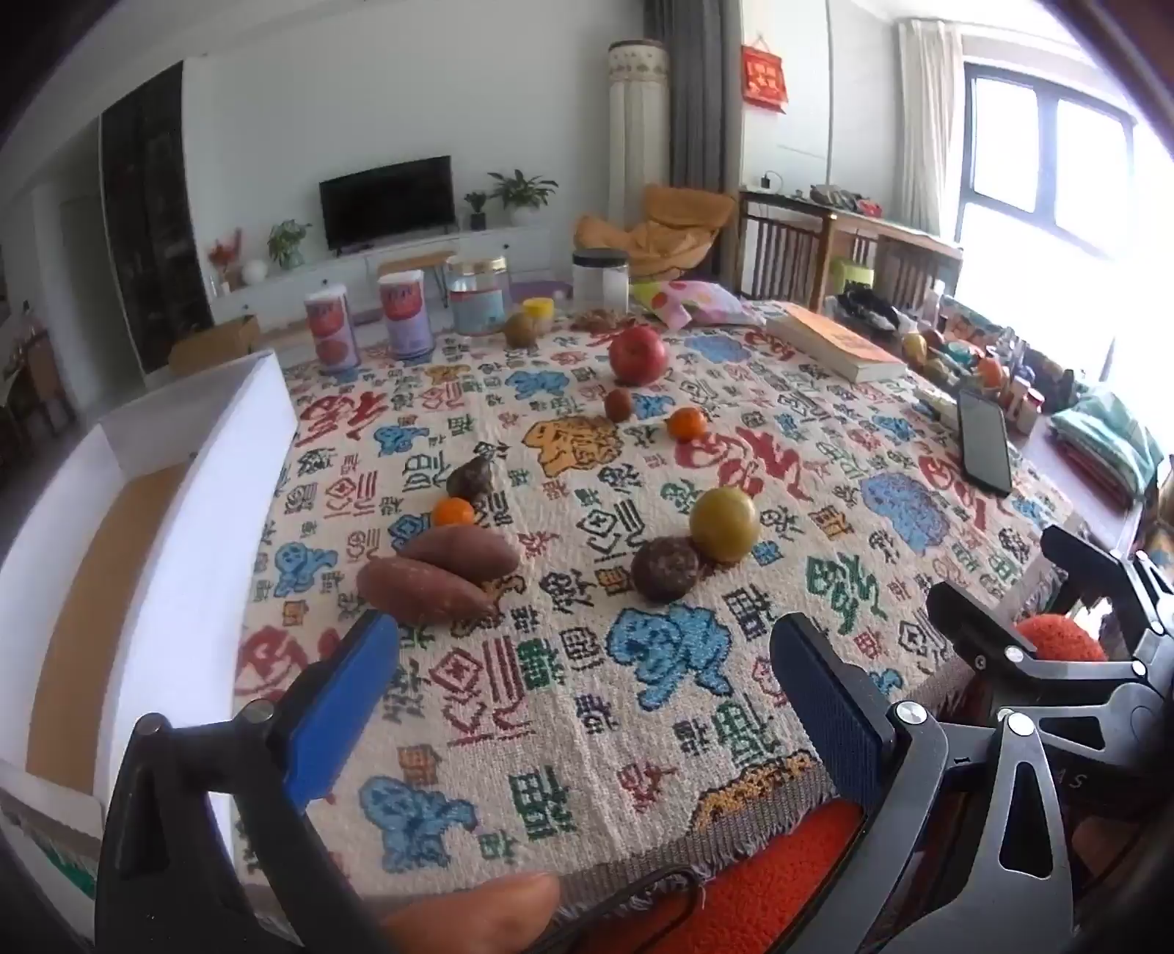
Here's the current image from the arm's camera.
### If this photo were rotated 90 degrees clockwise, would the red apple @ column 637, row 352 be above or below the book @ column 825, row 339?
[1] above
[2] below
[1] above

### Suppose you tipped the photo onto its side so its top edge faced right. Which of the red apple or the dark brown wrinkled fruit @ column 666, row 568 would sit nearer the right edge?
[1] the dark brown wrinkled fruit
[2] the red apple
[2] the red apple

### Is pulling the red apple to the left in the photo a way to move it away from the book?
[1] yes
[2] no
[1] yes

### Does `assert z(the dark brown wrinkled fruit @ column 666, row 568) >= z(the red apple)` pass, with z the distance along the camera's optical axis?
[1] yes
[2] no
[2] no

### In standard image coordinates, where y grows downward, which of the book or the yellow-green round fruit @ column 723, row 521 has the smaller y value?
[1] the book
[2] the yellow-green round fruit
[1] the book

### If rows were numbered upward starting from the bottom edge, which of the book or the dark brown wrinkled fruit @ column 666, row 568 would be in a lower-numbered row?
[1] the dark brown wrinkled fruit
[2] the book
[1] the dark brown wrinkled fruit

